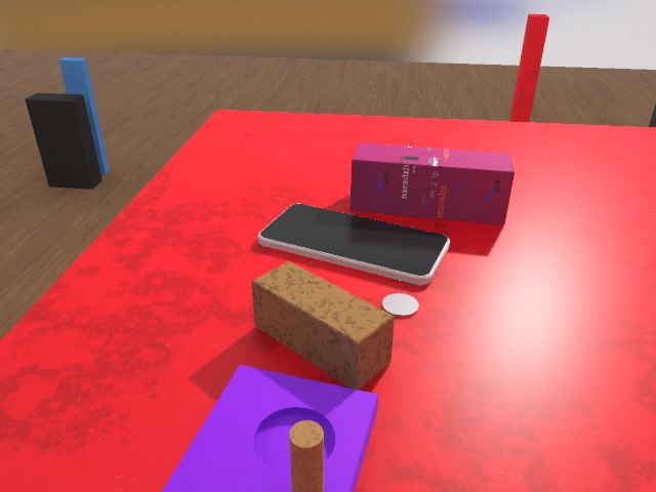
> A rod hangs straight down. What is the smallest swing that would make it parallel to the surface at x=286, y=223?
90 degrees
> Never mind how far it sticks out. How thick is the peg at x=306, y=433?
1.3 cm
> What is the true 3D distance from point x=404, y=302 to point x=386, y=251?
5.7 cm
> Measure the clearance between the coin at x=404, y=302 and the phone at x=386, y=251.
1.5 cm
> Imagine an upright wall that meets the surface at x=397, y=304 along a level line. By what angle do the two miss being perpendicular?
0 degrees
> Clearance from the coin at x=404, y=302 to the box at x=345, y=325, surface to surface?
3.7 cm
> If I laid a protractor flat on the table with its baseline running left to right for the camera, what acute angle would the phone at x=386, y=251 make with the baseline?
25 degrees
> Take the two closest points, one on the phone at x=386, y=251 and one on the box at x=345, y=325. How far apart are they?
5.7 cm
